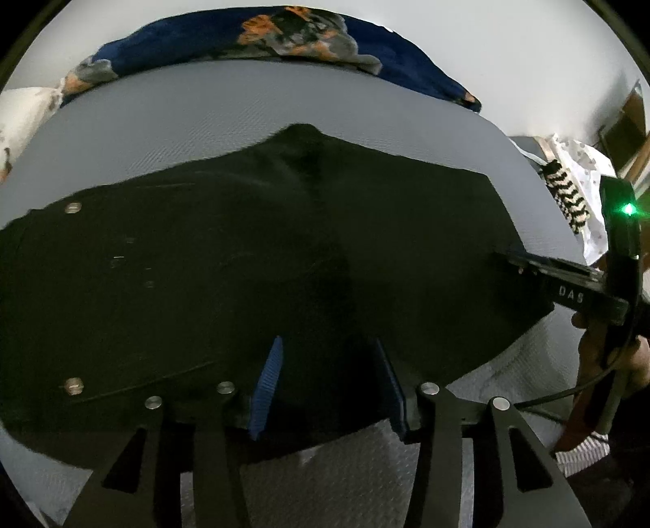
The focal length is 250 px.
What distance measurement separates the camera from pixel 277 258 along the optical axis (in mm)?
149

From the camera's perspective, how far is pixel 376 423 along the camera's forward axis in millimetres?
118

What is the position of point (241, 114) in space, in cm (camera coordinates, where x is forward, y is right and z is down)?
(21.6, -8.9, -17.3)

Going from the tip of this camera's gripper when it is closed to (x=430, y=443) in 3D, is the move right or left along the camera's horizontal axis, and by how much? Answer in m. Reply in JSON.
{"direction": "right", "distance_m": 0.028}

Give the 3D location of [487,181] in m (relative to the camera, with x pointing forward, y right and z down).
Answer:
(0.283, 0.231, -0.135)

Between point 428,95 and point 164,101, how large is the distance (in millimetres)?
540

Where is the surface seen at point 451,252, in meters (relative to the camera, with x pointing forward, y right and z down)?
(0.192, 0.107, -0.021)

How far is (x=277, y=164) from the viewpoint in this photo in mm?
184

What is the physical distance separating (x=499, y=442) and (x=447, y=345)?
109 millimetres

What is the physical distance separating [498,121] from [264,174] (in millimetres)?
934

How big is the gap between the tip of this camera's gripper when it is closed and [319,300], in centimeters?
2.5

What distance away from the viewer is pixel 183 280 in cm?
12.7

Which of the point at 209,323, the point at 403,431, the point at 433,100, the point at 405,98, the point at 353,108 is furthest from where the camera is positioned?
the point at 433,100

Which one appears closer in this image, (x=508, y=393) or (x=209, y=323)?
(x=209, y=323)

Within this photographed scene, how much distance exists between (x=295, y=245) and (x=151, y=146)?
6.90 inches

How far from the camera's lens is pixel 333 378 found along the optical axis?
125 mm

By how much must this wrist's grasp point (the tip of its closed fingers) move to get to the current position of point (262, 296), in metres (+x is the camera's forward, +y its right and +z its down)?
(0.006, -0.035, -0.024)

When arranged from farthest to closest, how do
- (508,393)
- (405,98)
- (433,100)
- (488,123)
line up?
(488,123) → (433,100) → (405,98) → (508,393)

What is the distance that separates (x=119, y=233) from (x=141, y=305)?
0.060m

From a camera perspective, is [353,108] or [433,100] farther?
[433,100]

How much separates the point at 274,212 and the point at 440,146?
0.279 metres

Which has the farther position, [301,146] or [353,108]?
[353,108]

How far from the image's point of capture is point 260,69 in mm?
298

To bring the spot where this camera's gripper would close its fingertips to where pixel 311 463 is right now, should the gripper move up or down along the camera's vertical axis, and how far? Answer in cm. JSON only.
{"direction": "down", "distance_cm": 5.9}

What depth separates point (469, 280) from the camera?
18.3cm

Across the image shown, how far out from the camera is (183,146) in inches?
6.89

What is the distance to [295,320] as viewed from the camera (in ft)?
0.441
